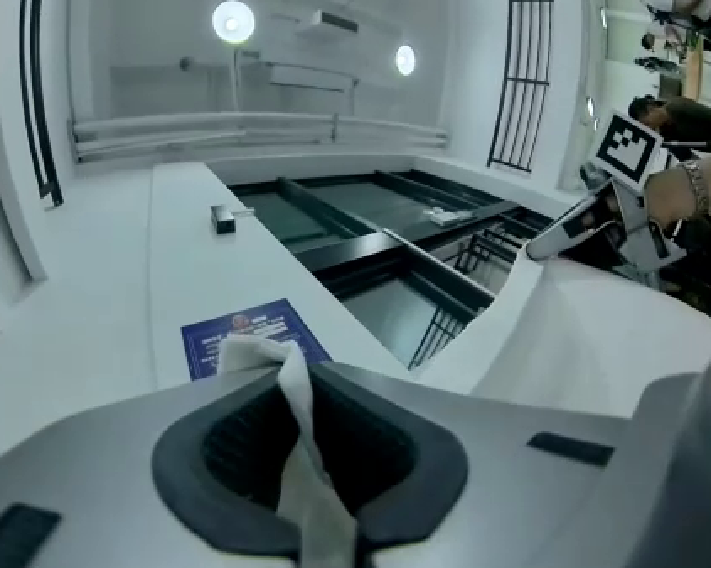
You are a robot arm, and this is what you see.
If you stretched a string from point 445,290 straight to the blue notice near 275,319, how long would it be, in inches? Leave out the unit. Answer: 46.9
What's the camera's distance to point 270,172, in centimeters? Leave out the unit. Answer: 279.2
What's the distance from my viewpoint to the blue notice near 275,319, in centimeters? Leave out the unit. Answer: 64.5
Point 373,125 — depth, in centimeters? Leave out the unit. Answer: 370.0
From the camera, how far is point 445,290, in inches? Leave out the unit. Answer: 61.8
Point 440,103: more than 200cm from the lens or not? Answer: yes
